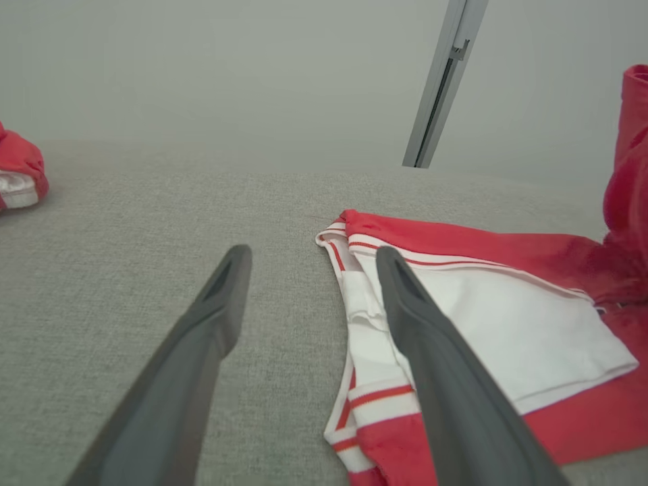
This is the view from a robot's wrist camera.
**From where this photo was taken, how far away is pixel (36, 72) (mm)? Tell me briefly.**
About 609 mm.

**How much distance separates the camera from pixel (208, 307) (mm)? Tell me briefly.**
Around 79 mm.

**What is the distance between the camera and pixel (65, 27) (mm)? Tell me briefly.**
Somewhere near 566 mm.

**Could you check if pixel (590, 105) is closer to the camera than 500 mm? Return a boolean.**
False

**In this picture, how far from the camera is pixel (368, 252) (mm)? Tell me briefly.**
Looks like 228 mm.

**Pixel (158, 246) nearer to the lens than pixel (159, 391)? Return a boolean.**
False

